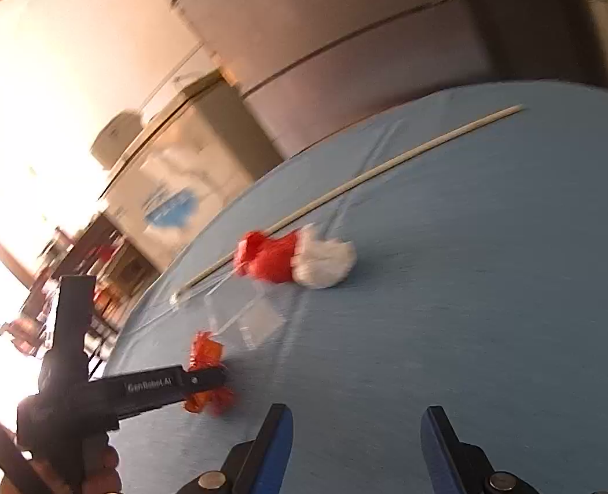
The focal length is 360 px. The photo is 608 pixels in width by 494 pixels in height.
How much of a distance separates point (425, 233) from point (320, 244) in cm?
8.9

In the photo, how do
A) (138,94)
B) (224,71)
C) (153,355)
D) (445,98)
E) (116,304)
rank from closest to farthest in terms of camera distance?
(153,355) < (445,98) < (224,71) < (138,94) < (116,304)

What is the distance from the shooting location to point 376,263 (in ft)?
0.976

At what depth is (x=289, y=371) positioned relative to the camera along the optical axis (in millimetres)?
260

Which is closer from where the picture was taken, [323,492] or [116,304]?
[323,492]

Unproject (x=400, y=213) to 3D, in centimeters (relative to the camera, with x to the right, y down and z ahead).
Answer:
(9.2, -3.4, 33.6)

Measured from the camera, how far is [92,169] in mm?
2700

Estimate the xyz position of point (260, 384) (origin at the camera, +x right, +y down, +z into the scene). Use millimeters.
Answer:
(-37, 108, 268)

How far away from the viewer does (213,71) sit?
1.047 m

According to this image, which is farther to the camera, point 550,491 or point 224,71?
point 224,71

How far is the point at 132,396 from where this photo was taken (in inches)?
7.85

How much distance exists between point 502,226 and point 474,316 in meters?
0.088

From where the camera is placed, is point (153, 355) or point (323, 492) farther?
point (153, 355)

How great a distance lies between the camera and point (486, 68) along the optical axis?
52.8 cm

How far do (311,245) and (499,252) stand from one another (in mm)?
146

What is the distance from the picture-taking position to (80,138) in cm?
244.9

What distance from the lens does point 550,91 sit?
37.3 cm

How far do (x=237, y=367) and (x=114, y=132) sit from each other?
4.976 feet

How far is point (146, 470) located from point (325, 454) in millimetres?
211

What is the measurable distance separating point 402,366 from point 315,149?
0.533m

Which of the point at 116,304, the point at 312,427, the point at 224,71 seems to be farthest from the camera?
the point at 116,304

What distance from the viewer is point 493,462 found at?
0.129 metres

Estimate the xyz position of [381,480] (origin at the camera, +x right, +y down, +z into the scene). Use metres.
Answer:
(0.039, 0.122, 0.155)
